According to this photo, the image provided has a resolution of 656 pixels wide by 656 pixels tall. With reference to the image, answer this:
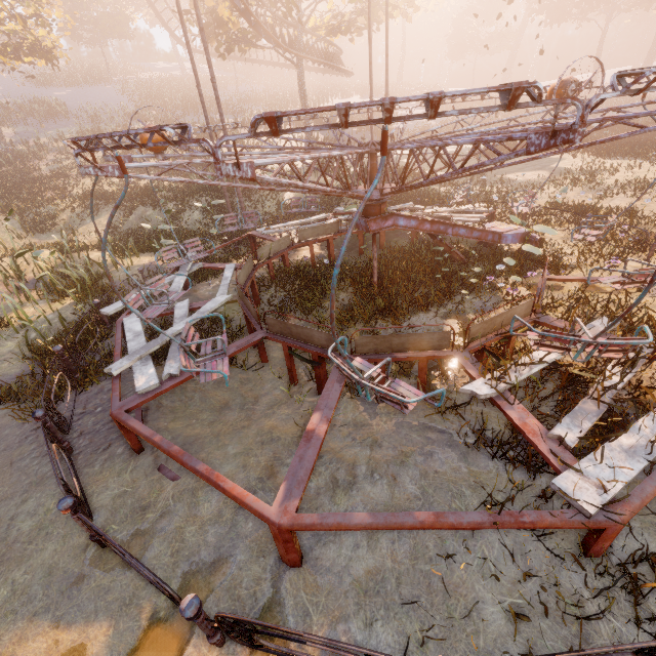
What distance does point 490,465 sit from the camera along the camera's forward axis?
4.27 meters

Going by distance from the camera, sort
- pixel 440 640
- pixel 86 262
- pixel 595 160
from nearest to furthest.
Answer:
pixel 440 640
pixel 86 262
pixel 595 160

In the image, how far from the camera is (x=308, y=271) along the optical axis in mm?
10039

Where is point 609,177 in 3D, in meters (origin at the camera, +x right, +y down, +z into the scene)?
(12.33, -6.58, 14.38)

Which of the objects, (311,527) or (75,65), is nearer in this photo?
(311,527)

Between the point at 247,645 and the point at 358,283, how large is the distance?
22.8 feet

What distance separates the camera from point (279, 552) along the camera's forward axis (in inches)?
144

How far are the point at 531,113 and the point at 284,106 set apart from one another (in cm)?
4533

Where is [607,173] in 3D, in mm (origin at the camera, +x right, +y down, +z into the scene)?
(12833, -7088, 15070)

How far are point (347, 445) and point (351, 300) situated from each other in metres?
4.08

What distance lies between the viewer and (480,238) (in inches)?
351

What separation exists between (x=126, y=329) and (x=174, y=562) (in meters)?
4.56

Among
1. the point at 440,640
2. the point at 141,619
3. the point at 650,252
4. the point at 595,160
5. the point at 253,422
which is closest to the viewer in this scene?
the point at 440,640

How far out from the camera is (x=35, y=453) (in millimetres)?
5414

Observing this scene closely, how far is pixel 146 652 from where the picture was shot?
10.6 ft

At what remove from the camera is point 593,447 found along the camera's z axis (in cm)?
453

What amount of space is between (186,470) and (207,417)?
1321 millimetres

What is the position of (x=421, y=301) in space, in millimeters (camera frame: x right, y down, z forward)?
(2107, -587, 7367)

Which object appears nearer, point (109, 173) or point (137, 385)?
point (109, 173)

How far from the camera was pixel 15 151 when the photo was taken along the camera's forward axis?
26.9 m

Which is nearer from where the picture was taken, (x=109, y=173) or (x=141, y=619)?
(x=141, y=619)

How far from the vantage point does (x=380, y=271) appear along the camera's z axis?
8.79 m

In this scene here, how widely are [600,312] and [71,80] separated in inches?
2575
